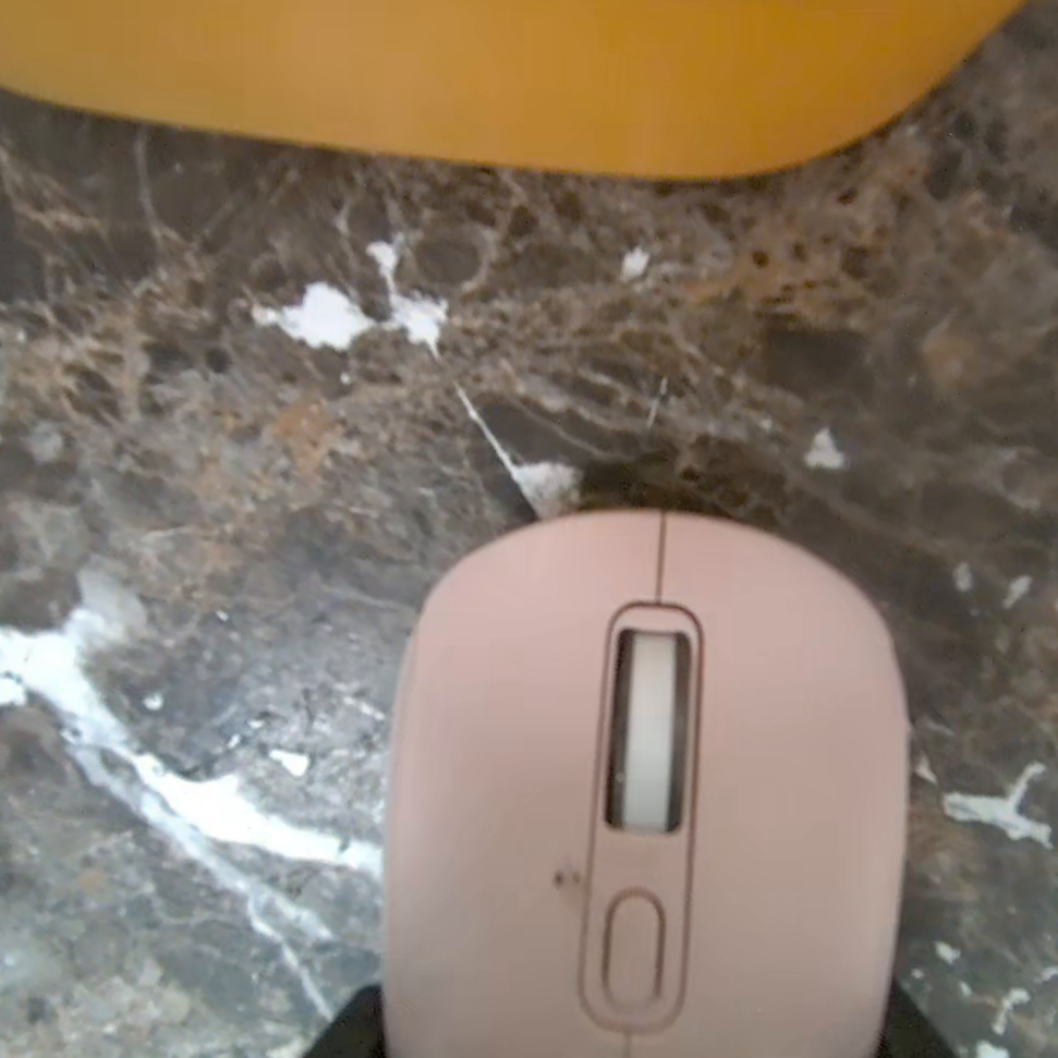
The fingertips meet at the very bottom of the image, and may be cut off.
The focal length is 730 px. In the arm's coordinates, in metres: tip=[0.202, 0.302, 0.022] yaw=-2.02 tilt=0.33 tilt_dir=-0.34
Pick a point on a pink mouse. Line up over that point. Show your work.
Pink mouse: pixel (641, 810)
Where the gripper would land: (631, 951)
Offset right in the picture ≈ 0.002 m
Offset up in the picture ≈ 0.032 m
Picture right, in the arm's axes = (cos(yaw), sin(yaw)) = (cos(-2.02), sin(-2.02)) = (-0.434, -0.901)
Picture up, in the arm's axes = (-sin(yaw), cos(yaw)) = (0.901, -0.434)
Move = offset right * picture right + offset up * picture up = 0.002 * (-0.434, -0.901) + 0.032 * (0.901, -0.434) = (0.028, -0.016) m
Goal = tip + move = (0.202, 0.302) + (0.028, -0.016) = (0.230, 0.286) m
Distance to move = sqrt(0.028^2 + (-0.016)^2) = 0.032 m
Already lined up (within 0.02 m)? 0.032 >= 0.02, so no
